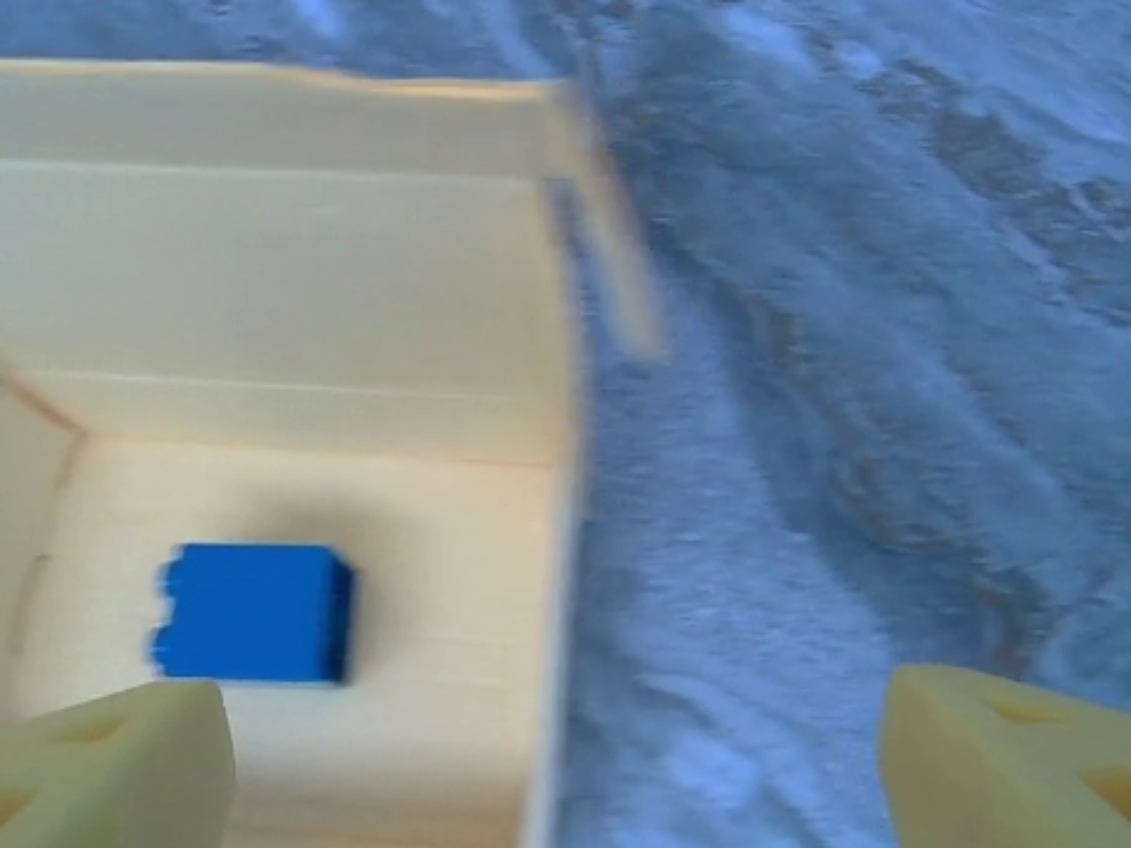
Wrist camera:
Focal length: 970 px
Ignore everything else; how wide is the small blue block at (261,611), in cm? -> 3.1 centimetres
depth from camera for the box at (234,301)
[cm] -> 19.2 centimetres
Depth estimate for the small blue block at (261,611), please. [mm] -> 230 millimetres
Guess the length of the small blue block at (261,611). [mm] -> 44 millimetres
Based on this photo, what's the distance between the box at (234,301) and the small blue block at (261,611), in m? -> 0.081 metres
